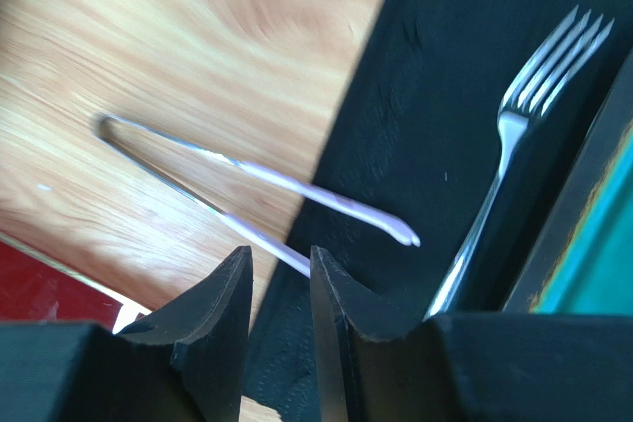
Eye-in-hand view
**Coming at the fork at (557, 60) from the side opposite the tweezers at (383, 220): is that the right or left in the camera image?**
right

**If the photo were flipped vertically, which side would the fork at (557, 60) be on, right or left?**
right

